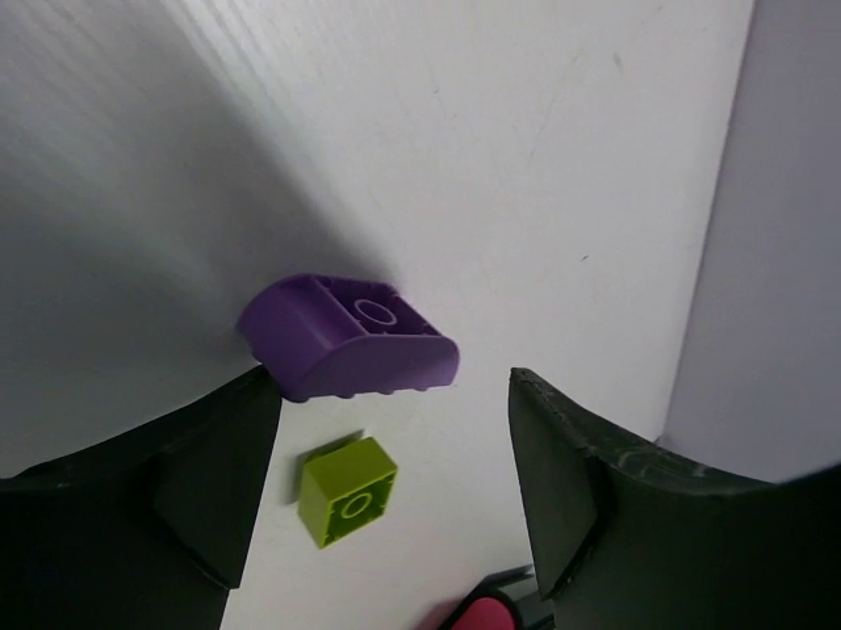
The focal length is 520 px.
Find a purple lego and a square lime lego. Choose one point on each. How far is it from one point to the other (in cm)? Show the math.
Purple lego: pixel (329, 335), depth ≈ 12.4 cm
Square lime lego: pixel (346, 482), depth ≈ 19.3 cm
Difference in the image plane ≈ 5.7 cm
Depth difference = 19.3 - 12.4 = 6.9 cm
Distance = √(difference in the image plane² + depth difference²) = √(5.7² + 6.9²) = 8.9 cm
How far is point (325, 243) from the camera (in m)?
0.145
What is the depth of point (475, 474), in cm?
33.4
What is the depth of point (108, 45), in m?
0.089
